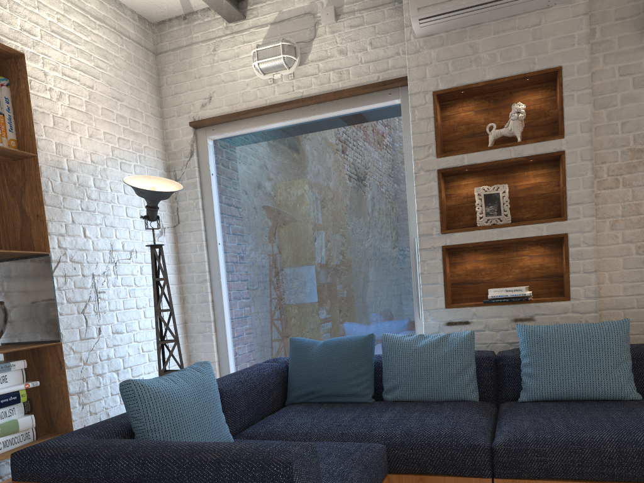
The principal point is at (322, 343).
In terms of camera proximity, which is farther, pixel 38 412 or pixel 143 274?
pixel 143 274

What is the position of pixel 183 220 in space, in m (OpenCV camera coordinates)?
(-1.01, -0.90, 4.01)

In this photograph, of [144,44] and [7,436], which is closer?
[7,436]

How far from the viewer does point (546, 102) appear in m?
3.12

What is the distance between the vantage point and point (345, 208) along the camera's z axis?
369 centimetres

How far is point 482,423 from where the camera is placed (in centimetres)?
251

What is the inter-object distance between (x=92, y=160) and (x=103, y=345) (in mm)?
1109

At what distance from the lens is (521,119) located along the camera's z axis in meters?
3.06

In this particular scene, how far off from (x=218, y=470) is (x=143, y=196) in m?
2.10

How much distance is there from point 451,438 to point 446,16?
225cm

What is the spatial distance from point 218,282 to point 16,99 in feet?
6.00

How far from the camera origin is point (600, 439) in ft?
7.03

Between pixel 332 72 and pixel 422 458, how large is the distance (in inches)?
100

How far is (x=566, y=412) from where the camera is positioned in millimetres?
2470

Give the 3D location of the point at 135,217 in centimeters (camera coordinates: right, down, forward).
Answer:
(-124, -83, 363)

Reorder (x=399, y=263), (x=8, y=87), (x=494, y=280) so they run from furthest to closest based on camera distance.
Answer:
(x=399, y=263)
(x=494, y=280)
(x=8, y=87)

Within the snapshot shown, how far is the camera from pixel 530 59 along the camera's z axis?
296 cm

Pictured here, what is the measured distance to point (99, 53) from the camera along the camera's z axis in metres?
3.38

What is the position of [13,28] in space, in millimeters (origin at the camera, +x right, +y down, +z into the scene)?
(-1576, -1609, 2801)

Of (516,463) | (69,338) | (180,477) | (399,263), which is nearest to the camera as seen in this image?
(180,477)

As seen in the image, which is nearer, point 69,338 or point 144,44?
point 69,338

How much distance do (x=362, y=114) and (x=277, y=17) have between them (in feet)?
2.77

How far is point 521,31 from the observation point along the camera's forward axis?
9.72 feet
